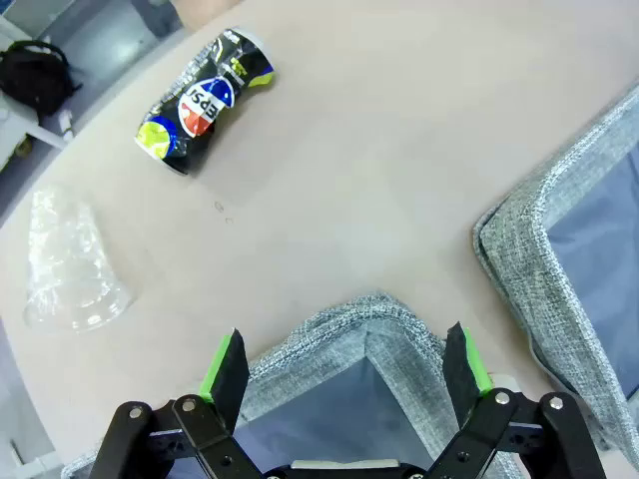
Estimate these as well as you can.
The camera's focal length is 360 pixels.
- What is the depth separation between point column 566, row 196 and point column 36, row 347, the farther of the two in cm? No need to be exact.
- Depth difference is 7 cm.
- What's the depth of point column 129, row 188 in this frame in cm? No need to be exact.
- The depth is 28 cm.
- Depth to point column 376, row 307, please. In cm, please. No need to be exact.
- 16 cm or so.
